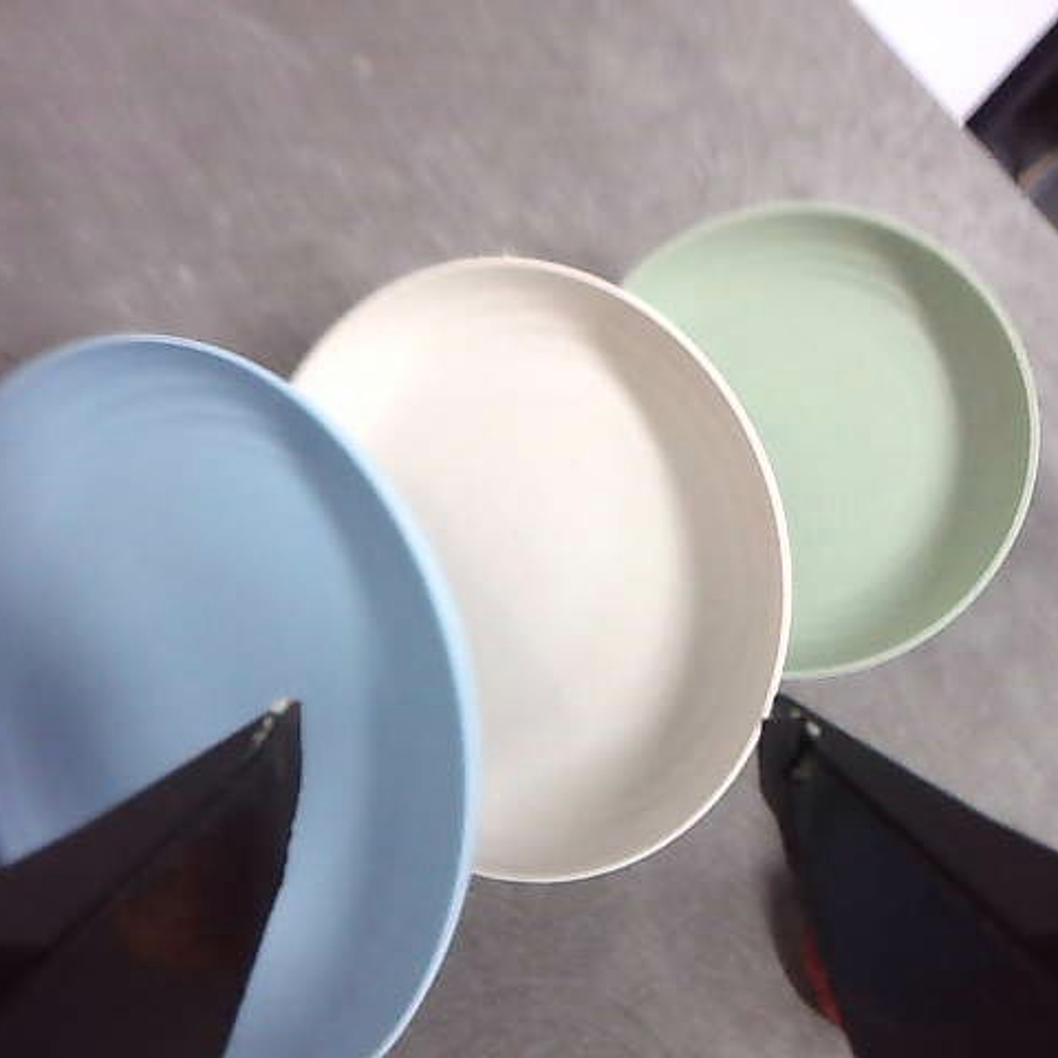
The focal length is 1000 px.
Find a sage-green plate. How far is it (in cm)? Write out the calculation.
Location: (873, 362)
Endpoints: (778, 205), (949, 621)
Apparent size = √((949 - 778)² + (621 - 205)²) = 450 px
Actual size ≈ 18.2 cm
Distance from the camera = focal length × actual size / apparent size = 1000 × 18.2 / 450 = 40.4 cm
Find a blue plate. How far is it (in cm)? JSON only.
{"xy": [153, 552], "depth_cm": 27.9}
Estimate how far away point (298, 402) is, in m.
0.23
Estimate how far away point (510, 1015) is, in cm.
35.5
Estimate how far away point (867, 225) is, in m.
0.42
